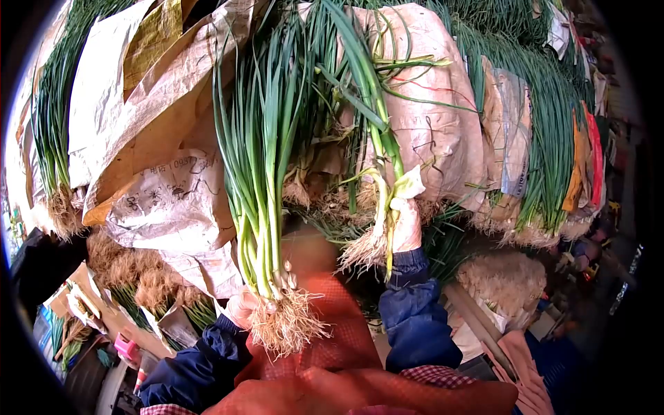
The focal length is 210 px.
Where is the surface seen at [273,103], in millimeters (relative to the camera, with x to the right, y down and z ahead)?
(-91, -155, 329)

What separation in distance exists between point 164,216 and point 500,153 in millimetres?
1026

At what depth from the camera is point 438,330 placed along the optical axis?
0.241 metres

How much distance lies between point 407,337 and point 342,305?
8.94 inches

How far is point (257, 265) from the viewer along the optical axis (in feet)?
0.928

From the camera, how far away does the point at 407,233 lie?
31.9cm

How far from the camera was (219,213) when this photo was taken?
42.0 cm

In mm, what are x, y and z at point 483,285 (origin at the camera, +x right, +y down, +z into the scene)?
(1065, 613, 1055)

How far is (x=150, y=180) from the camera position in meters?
0.364

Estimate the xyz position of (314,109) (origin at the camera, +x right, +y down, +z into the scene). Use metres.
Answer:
(-0.029, -0.201, 0.466)

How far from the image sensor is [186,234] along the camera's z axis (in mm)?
1025

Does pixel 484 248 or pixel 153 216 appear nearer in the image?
pixel 153 216

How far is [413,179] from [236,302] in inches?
13.28

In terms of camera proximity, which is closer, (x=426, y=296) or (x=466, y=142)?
(x=426, y=296)

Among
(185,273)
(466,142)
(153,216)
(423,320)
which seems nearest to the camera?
(423,320)

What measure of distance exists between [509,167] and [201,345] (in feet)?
3.072

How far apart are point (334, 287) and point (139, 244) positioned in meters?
1.314

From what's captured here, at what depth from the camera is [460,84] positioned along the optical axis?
0.365 meters

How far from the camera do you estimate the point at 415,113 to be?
39.9cm

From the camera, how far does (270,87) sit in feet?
1.102

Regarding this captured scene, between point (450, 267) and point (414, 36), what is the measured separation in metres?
1.115

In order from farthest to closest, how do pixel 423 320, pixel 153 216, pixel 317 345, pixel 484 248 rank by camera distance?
pixel 484 248, pixel 153 216, pixel 317 345, pixel 423 320

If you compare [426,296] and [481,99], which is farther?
[481,99]
